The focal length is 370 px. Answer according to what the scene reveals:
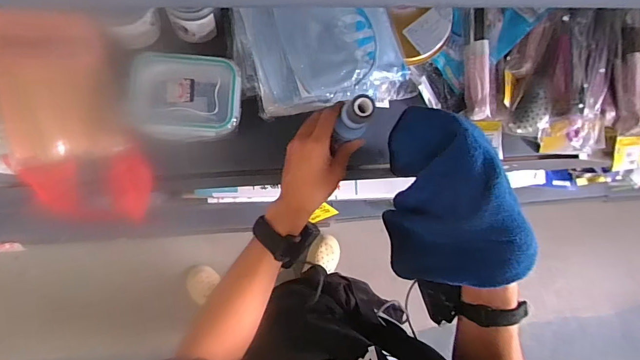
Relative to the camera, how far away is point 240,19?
19.29 inches

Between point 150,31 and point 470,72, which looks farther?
point 470,72

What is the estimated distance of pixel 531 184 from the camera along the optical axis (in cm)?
115.9

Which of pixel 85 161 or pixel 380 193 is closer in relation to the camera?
pixel 85 161

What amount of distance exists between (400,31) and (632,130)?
377 mm

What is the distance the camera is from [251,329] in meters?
0.46

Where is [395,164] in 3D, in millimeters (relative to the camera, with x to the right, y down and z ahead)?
(99, -21, 496)

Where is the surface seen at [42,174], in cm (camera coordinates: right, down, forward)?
(-36.0, -0.7, 46.3)

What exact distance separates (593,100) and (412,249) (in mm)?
325

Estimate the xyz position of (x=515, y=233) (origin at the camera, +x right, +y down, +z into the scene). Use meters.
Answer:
(0.183, 0.050, 0.357)

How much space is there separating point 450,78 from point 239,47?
30.3 cm

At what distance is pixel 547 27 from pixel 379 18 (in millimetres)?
244

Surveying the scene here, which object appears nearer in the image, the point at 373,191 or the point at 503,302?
the point at 503,302

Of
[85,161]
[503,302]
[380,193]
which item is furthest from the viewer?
[380,193]

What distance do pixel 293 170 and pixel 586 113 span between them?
0.41 m

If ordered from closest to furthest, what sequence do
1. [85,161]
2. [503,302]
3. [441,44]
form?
[503,302] < [85,161] < [441,44]

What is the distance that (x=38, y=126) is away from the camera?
434 mm

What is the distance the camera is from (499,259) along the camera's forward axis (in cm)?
37.1

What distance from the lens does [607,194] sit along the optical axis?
5.622 feet

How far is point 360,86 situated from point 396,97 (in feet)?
0.26

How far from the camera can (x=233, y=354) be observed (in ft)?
1.44

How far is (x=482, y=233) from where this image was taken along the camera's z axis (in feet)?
1.22

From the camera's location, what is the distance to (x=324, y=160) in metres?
0.45
